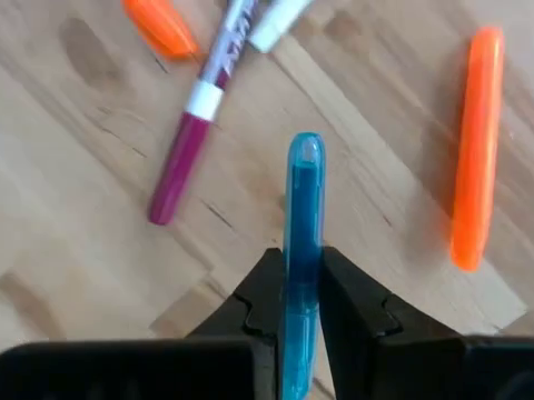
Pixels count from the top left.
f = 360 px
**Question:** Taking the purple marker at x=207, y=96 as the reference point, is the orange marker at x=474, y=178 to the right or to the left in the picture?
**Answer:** Right

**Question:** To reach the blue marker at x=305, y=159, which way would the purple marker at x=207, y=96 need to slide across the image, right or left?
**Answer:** Right

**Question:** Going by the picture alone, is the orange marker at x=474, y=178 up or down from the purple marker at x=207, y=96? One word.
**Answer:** Down

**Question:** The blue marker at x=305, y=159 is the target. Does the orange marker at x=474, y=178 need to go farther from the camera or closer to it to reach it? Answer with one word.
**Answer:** Closer

